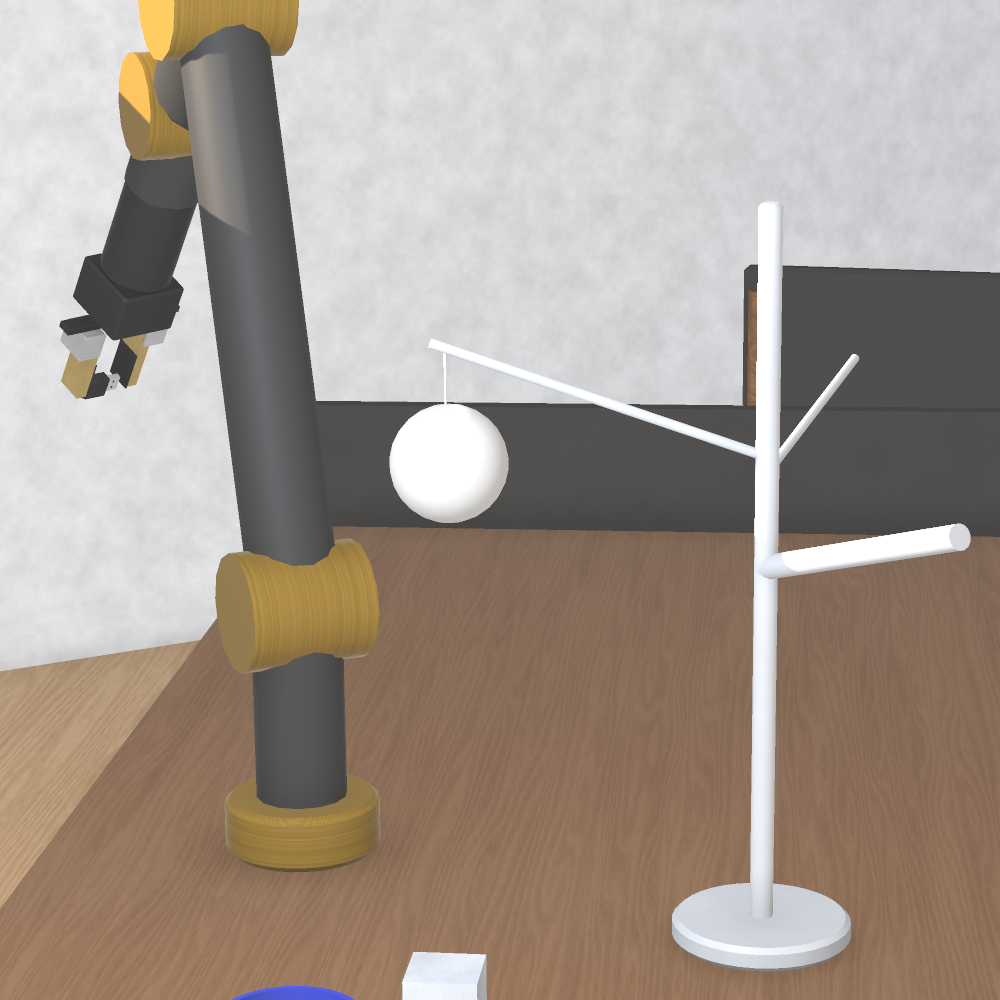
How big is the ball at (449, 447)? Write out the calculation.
Physical size ≈ 6.4 cm
Edges: (449, 404), (449, 522)
Size in the image = 522 - 404 = 118 px
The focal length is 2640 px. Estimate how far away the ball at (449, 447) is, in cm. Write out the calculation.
Depth = focal length · physical size / size in the image = 2640 · 6.4 / 118 = 143.2 cm
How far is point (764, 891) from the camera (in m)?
1.499
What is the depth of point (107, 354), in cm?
451.9
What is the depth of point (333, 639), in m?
1.601
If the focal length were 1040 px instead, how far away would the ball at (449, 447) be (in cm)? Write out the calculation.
Depth = focal length · physical size / size in the image = 1040 · 6.4 / 118 = 56.4 cm
